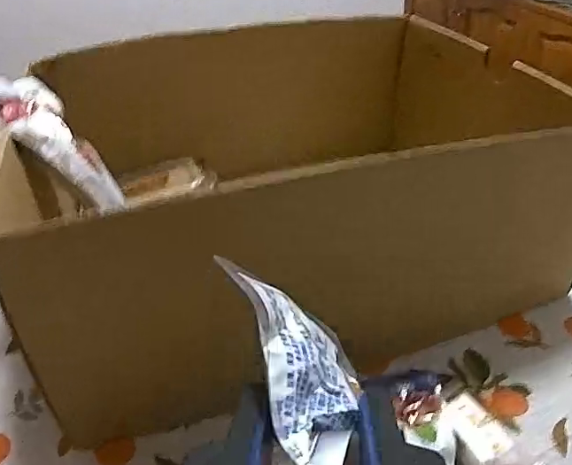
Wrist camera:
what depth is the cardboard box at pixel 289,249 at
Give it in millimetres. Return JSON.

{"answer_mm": 206}

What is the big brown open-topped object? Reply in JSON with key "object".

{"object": "cardboard box"}

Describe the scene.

A large open cardboard box sits on a white tablecloth printed with orange fruit and green leaves, with a few packaged items inside it. In front of the box, a gripper holds a mostly white packet with dark blue print, and more small packages lie on the cloth nearby. A pale wall and some wooden furniture are visible in the background.

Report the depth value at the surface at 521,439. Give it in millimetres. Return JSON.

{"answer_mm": 229}

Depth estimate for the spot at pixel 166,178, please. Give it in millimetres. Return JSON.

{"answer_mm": 393}

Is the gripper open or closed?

The gripper is closed around a packet.

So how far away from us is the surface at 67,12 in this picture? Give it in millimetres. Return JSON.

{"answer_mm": 1790}

